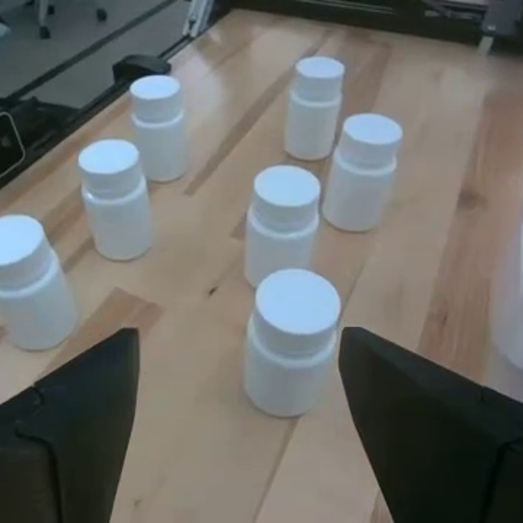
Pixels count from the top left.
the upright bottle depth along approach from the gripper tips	7.3 cm
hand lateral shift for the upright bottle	2.8 cm right
